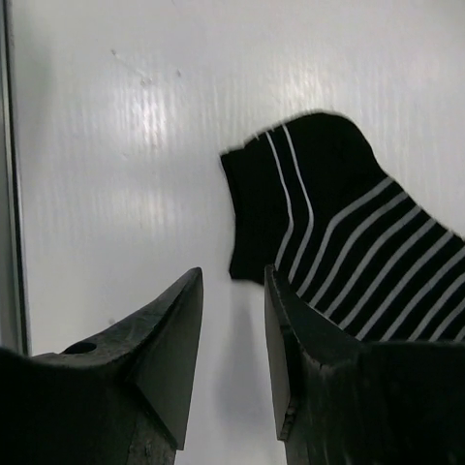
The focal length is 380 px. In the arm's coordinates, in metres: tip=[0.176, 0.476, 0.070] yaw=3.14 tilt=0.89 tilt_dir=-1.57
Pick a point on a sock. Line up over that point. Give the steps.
Sock: pixel (358, 251)
Where the gripper would land: (236, 267)
Error right in the image: about 0.064 m
Error up in the image: about 0.009 m
Image right, in the arm's axes = (cos(yaw), sin(yaw)) = (cos(3.14), sin(3.14)) = (-1.000, 0.002)
Image up, in the arm's axes = (-sin(yaw), cos(yaw)) = (-0.002, -1.000)
Move = error right * image right + error up * image up = 0.064 * (-1.000, 0.002) + 0.009 * (-0.002, -1.000) = (-0.064, -0.009) m
Target = tip + move = (0.176, 0.476) + (-0.064, -0.009) = (0.112, 0.467) m
Distance to move = sqrt((-0.064)^2 + (-0.009)^2) = 0.065 m
Lined up already (within 0.02 m)? 0.065 >= 0.02, so no
